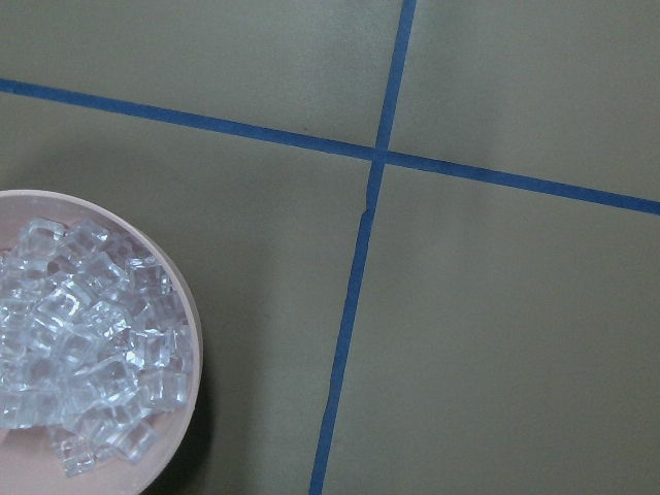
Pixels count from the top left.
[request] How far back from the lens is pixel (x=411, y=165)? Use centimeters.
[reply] around 37 centimeters
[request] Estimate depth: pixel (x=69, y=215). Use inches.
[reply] around 12 inches
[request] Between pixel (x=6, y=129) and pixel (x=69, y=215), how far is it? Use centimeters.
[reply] around 12 centimeters
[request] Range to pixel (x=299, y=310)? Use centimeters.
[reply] around 37 centimeters
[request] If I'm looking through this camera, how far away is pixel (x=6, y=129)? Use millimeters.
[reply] around 369 millimeters
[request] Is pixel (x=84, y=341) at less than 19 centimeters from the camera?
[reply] nope
